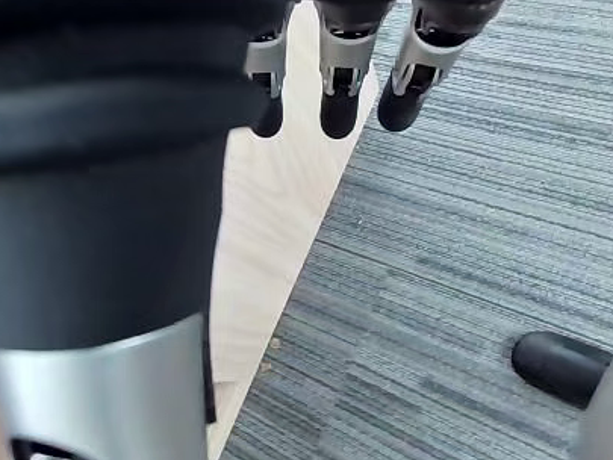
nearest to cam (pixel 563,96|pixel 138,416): pixel 138,416
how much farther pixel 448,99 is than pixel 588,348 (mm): 137
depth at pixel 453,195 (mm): 611
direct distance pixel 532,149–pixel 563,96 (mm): 80
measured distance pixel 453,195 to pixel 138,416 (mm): 598
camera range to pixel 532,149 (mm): 600
